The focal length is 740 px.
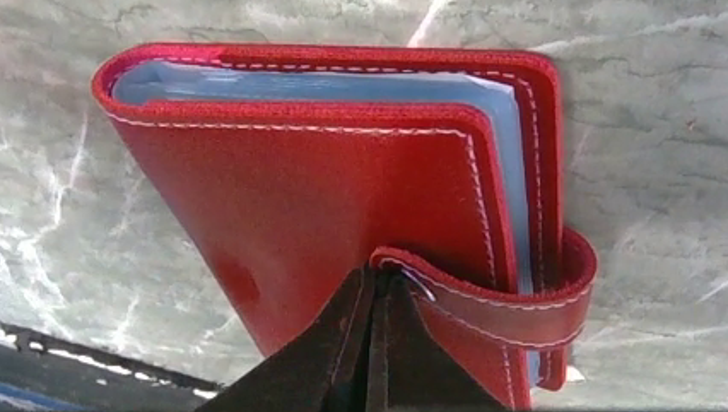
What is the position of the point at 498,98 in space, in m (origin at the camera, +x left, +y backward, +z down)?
(-0.020, -0.111, -0.016)

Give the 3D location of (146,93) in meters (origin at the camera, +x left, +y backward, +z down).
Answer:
(0.037, -0.129, -0.019)

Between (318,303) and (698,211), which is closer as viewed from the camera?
(698,211)

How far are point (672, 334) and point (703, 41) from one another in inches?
3.24

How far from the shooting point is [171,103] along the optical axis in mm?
121

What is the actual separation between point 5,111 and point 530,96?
11.7 cm

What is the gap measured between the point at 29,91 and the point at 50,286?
0.101 metres

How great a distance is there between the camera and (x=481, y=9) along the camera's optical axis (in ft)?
0.350

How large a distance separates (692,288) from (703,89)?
5.4 centimetres

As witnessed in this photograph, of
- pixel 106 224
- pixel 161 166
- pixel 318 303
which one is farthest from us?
pixel 106 224

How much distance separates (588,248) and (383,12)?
0.057m

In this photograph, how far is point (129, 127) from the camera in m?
0.127

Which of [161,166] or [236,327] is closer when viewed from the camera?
[161,166]

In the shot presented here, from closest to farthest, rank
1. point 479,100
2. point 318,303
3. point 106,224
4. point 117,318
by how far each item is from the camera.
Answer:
point 479,100 → point 318,303 → point 106,224 → point 117,318

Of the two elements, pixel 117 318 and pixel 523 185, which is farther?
pixel 117 318

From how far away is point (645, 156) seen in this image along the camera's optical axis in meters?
0.121

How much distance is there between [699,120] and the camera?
11.1 cm

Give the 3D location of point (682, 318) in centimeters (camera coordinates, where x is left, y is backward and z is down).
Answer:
(-6.8, -15.5, 2.4)

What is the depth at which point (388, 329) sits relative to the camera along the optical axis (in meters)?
0.106

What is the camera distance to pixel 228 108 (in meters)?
0.117

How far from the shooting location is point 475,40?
0.111 metres

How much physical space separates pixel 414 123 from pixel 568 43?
0.026 metres

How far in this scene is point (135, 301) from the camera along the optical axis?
230 mm
